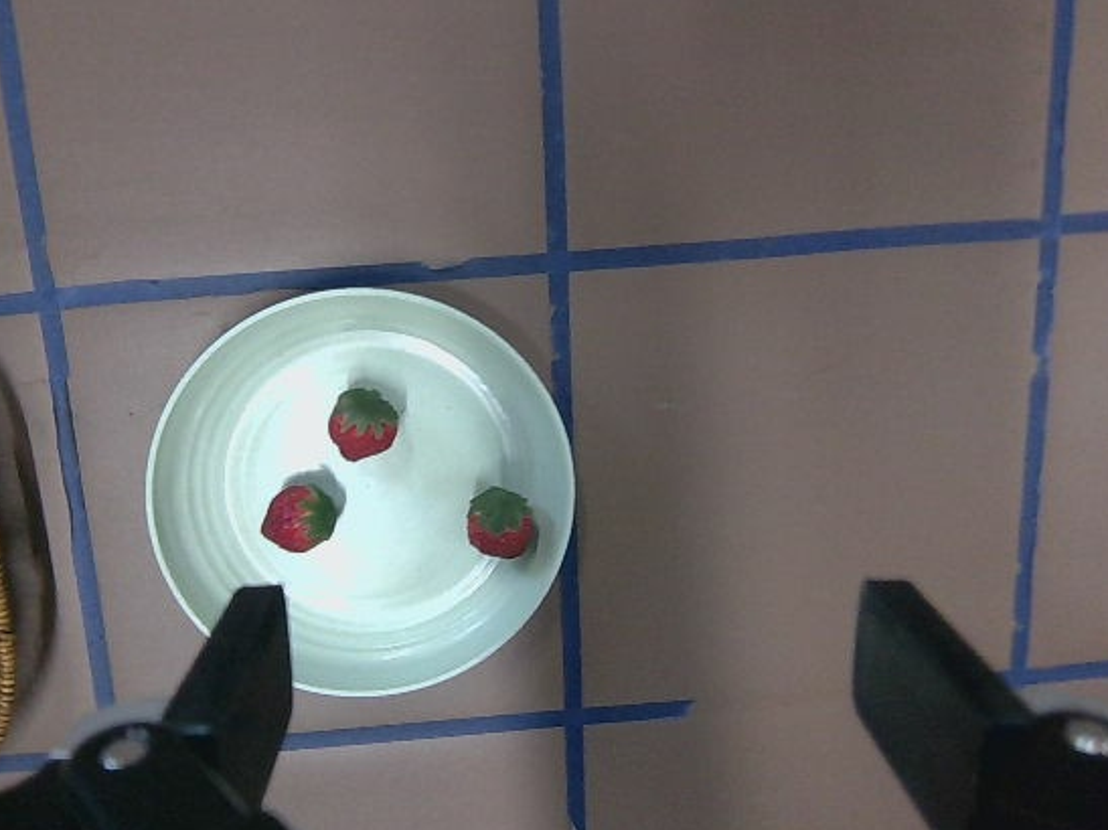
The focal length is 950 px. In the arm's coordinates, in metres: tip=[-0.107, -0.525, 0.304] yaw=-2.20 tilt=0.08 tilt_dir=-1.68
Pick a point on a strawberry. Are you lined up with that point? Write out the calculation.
Strawberry: pixel (501, 521)
Going straight down, the gripper lands at: (499, 363)
Gap right in the image: about -0.001 m
Gap up in the image: about -0.072 m
Image right, in the arm's axes = (cos(yaw), sin(yaw)) = (cos(-2.20), sin(-2.20)) = (-0.589, -0.808)
Image up, in the arm's axes = (-sin(yaw), cos(yaw)) = (0.808, -0.589)
Move = gap right * image right + gap up * image up = -0.001 * (-0.589, -0.808) + (-0.072) * (0.808, -0.589) = (-0.058, 0.043) m
Goal = tip + move = (-0.107, -0.525) + (-0.058, 0.043) = (-0.165, -0.482) m
Length of the move = sqrt((-0.058)^2 + 0.043^2) = 0.072 m
Lined up (within 0.02 m)? 0.072 >= 0.02, so no
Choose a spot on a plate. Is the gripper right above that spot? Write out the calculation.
Plate: pixel (398, 606)
Going straight down, the gripper lands at: (499, 363)
Gap right in the image: about -0.052 m
Gap up in the image: about -0.124 m
Image right, in the arm's axes = (cos(yaw), sin(yaw)) = (cos(-2.20), sin(-2.20)) = (-0.589, -0.808)
Image up, in the arm's axes = (-sin(yaw), cos(yaw)) = (0.808, -0.589)
Move = gap right * image right + gap up * image up = -0.052 * (-0.589, -0.808) + (-0.124) * (0.808, -0.589) = (-0.070, 0.115) m
Goal = tip + move = (-0.107, -0.525) + (-0.070, 0.115) = (-0.177, -0.410) m
Length of the move = sqrt((-0.070)^2 + 0.115^2) = 0.135 m
Lined up (within 0.02 m)? 0.135 >= 0.02, so no
